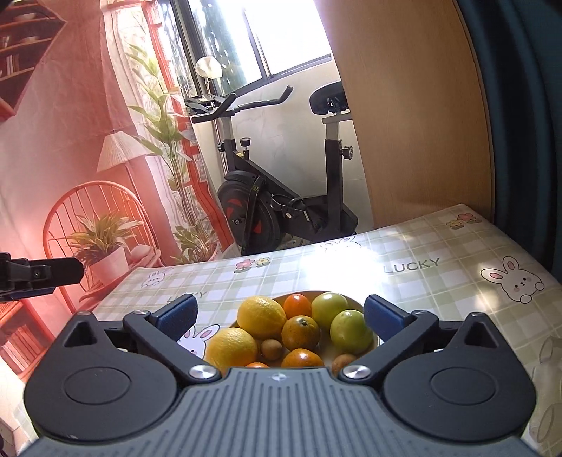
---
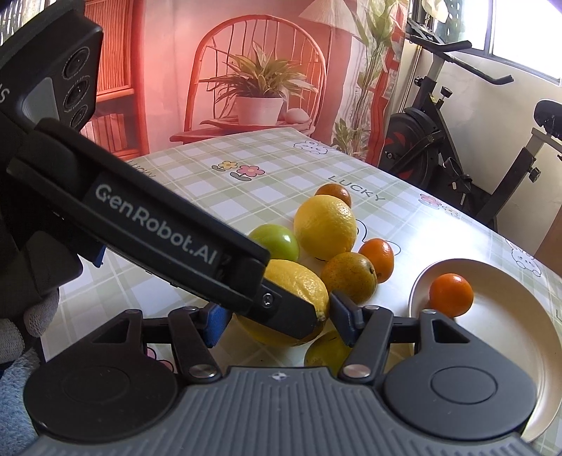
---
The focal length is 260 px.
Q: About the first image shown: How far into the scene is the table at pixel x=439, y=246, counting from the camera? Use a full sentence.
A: The picture puts the table at pixel x=439, y=246 at a depth of 14.8 in.
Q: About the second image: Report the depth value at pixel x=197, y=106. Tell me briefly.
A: The depth of pixel x=197, y=106 is 23.9 in.
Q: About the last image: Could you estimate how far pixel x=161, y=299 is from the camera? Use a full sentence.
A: The distance from the camera to pixel x=161, y=299 comes out to 7.3 in.
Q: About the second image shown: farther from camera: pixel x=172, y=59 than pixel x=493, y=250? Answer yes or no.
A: yes
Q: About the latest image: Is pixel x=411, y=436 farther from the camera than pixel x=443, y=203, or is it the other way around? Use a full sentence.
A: Of pixel x=411, y=436 and pixel x=443, y=203, the one with the larger depth is pixel x=443, y=203.
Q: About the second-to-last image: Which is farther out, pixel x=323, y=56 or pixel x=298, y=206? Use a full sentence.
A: Comparing pixel x=298, y=206 and pixel x=323, y=56, the more distant object is pixel x=323, y=56.
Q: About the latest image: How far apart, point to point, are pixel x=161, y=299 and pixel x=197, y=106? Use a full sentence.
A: A string stretched from pixel x=161, y=299 to pixel x=197, y=106 would measure 22.9 in.
